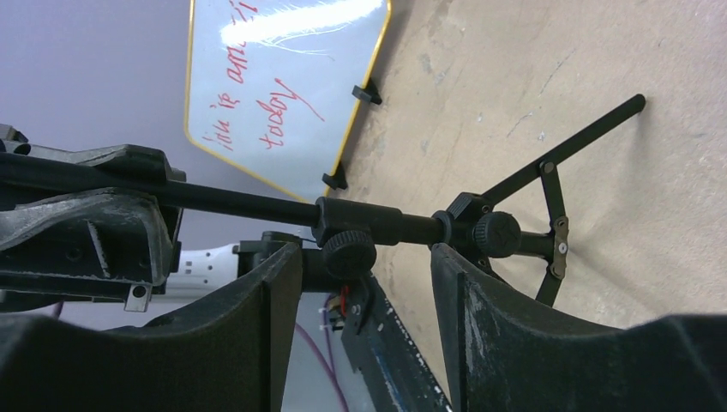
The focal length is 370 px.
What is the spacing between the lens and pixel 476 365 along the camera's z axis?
88mm

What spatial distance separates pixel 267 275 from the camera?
0.10 meters

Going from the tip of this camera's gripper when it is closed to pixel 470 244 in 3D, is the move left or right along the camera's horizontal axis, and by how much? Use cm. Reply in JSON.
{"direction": "right", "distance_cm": 4.9}

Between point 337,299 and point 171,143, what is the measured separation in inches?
16.26

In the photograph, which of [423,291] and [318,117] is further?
[318,117]

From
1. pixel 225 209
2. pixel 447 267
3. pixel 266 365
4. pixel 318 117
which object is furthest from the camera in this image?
pixel 318 117

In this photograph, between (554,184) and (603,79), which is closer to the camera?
(554,184)

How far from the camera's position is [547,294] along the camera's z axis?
19.7 centimetres

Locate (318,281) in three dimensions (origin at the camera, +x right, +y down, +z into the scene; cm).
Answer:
(-7.0, 9.3, 50.2)

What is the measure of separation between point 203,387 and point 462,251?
13.9cm

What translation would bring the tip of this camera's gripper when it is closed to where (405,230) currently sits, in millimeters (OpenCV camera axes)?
(18, -7, 23)

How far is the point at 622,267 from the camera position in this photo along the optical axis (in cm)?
19.9

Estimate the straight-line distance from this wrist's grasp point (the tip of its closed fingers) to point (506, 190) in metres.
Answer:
0.08

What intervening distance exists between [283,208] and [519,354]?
0.382ft

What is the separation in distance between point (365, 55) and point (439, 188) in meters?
0.23

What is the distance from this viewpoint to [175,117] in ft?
2.13

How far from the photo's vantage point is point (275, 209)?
157 millimetres

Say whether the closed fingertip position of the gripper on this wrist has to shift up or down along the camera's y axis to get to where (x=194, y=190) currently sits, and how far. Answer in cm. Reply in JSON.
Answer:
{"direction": "up", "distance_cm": 2.3}

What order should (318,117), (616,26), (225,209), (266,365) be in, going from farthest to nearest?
(318,117), (616,26), (225,209), (266,365)

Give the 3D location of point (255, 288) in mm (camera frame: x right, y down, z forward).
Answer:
(-29, 20, 95)

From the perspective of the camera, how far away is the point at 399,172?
0.44 m

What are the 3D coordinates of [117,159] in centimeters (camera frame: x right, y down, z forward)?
(-8.8, -1.8, 12.9)

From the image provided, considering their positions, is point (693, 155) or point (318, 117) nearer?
point (693, 155)

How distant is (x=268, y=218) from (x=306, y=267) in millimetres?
351

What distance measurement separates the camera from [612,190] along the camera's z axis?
0.21 metres

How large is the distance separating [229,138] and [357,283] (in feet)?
1.09

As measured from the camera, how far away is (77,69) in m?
0.58
